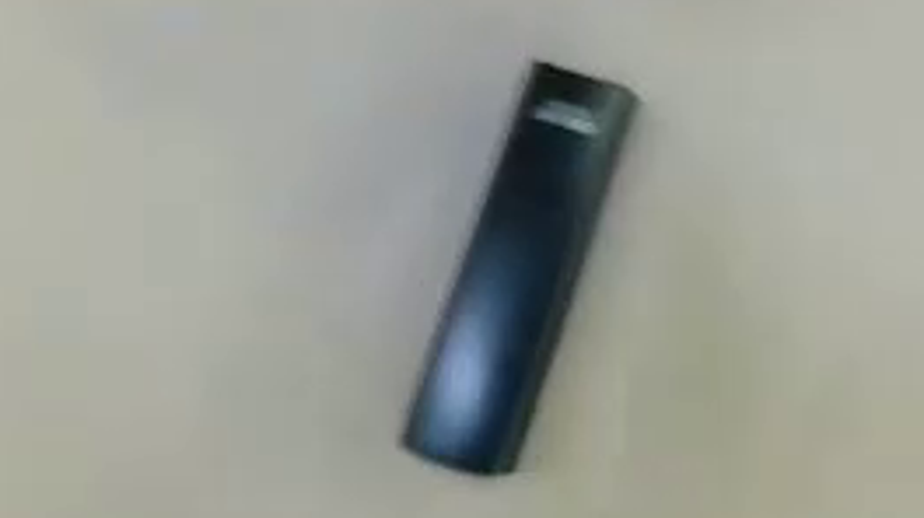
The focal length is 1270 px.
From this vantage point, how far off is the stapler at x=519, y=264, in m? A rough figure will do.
Around 0.33 m.
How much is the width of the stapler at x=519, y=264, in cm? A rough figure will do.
Around 3 cm across.
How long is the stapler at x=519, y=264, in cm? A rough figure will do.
11 cm.
